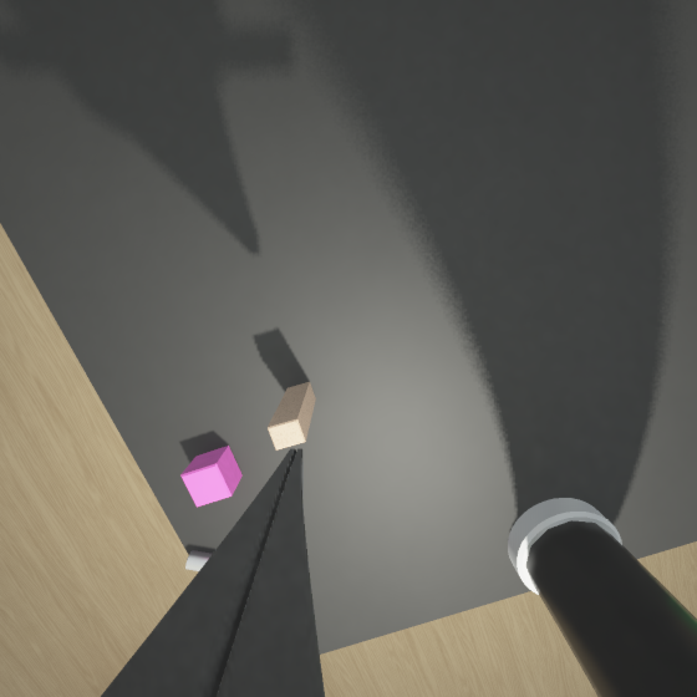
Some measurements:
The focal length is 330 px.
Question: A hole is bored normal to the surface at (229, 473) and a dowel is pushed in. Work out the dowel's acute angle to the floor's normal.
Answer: 90 degrees.

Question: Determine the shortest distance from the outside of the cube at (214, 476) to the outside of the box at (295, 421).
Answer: 6.5 centimetres.

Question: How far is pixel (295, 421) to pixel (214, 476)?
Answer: 10.3 centimetres.

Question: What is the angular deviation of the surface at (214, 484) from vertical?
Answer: 90 degrees.

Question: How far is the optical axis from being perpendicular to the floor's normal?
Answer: 78 degrees.

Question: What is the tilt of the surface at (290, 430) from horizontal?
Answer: 1 degree.

